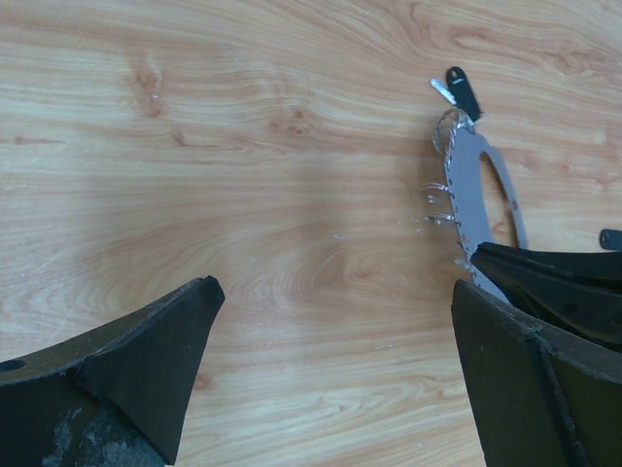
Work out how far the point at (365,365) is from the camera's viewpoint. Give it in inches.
11.6 inches

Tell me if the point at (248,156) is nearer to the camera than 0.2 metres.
no

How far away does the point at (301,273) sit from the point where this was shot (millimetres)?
277 millimetres

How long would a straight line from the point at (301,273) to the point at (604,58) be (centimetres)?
39.9 centimetres

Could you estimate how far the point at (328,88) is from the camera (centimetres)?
28.7 centimetres

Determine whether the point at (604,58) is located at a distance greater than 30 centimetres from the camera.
yes

